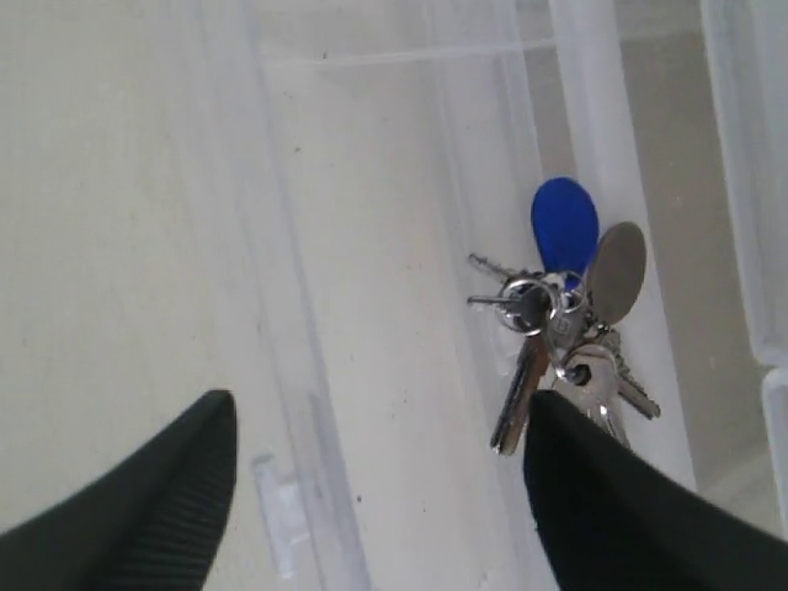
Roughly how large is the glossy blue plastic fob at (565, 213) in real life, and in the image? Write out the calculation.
Real span ≈ 3.4 cm
Edge pixels: (565, 177), (565, 271)
Span in pixels = 271 − 177 = 94 px
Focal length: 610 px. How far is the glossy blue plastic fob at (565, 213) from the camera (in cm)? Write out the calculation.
Depth = focal length × real span ÷ span in pixels = 610 × 3.4 ÷ 94 = 22.1 cm
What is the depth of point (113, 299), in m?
0.229
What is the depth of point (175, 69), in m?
0.241
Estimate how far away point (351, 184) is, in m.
0.276
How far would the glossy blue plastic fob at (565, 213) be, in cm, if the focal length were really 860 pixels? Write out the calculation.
Depth = focal length × real span ÷ span in pixels = 860 × 3.4 ÷ 94 = 31.1 cm
